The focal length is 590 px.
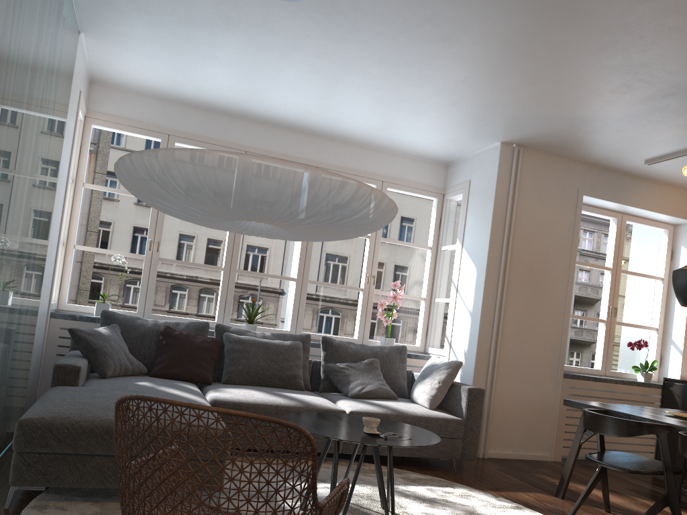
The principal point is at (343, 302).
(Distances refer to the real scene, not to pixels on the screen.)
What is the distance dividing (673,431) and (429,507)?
1.44 meters

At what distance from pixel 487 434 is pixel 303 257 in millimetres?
2327

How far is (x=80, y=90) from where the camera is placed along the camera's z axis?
4.55m

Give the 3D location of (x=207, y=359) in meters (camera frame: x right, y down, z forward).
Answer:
(-1.04, 0.44, 4.53)

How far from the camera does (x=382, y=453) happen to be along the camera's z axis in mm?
4280

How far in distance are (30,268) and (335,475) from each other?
2.19 metres

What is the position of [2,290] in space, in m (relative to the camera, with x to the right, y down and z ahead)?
(-1.65, -0.06, 2.87)

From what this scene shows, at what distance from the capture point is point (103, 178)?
57.9m

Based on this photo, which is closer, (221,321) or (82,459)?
(82,459)

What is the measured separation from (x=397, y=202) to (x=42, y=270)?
175 feet

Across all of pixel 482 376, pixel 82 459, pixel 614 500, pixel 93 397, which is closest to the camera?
pixel 82 459

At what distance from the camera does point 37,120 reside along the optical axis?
3144 mm

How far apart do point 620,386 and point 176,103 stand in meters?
4.91

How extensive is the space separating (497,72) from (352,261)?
52.1 meters

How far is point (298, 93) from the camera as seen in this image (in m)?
4.74

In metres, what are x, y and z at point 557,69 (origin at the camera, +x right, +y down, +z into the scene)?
(1.36, -1.49, 3.79)

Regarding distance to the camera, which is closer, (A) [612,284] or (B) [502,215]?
(B) [502,215]

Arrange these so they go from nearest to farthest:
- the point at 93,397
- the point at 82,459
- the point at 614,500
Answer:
the point at 82,459 → the point at 93,397 → the point at 614,500

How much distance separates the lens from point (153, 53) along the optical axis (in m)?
4.32

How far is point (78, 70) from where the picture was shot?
431cm

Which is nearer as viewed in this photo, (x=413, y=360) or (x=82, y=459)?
(x=82, y=459)

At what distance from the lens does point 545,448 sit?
5.44 meters

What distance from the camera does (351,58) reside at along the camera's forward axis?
3.99 meters
